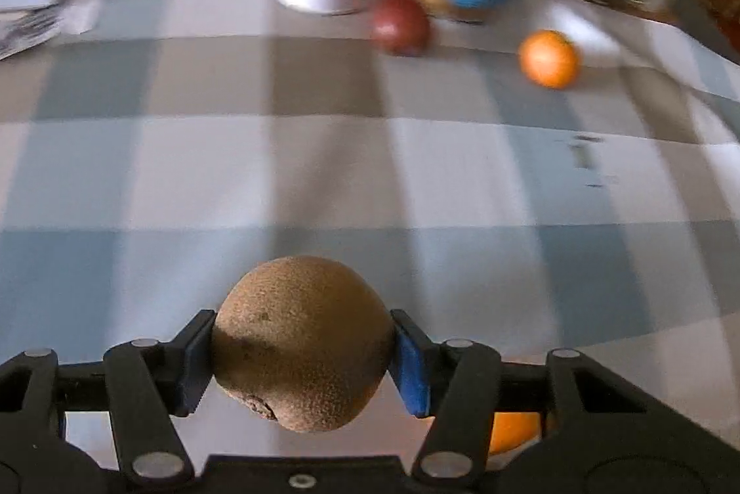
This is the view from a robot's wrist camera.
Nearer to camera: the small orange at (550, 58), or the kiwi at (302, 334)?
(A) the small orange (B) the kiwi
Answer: B
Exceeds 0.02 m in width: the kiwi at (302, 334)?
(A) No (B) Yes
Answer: B
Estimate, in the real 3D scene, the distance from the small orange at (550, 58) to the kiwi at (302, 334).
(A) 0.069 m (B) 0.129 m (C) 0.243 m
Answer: C
